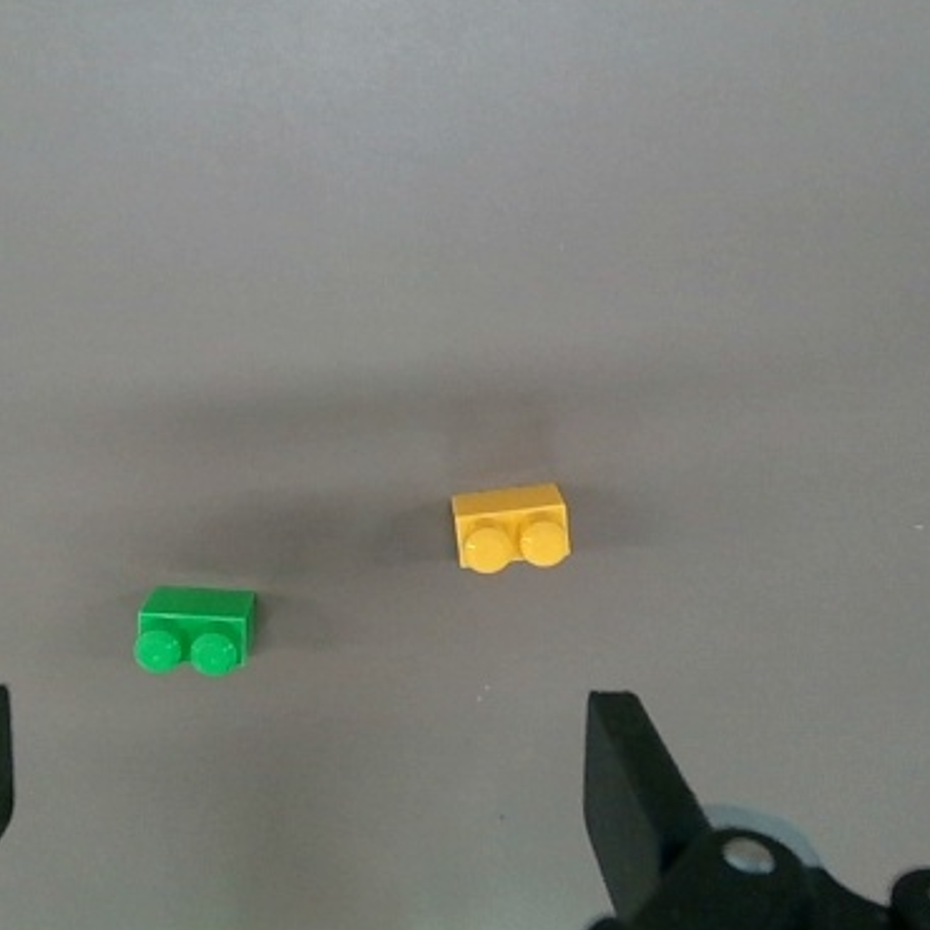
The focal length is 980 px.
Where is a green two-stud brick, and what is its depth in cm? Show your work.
Pixel: (197, 627)
Edges: (140, 628), (253, 634)
Apparent size = sqrt((253 - 140)^2 + (634 - 628)^2) = 113 px
Actual size: about 6.4 cm
Distance = focal length * actual size / apparent size = 980 * 6.4 / 113 = 55.5 cm
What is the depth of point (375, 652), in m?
0.600
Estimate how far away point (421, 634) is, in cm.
59.7
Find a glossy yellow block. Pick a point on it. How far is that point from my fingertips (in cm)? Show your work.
Where the fingertips would meet: pixel (303, 711), depth: about 16.4 cm
Glossy yellow block: pixel (521, 521), depth: about 54.3 cm
Forward = object depth - fingertip depth = 54.3 - 16.4 = 37.9 cm
Right of the fingertips: about 9.8 cm
Down from the fingertips: about 3.7 cm
Straight-line distance = sqrt(forward^2 + right^2 + down^2) = sqrt(37.9^2 + 9.8^2 + 3.7^2) = 39.3 cm
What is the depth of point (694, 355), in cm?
56.3
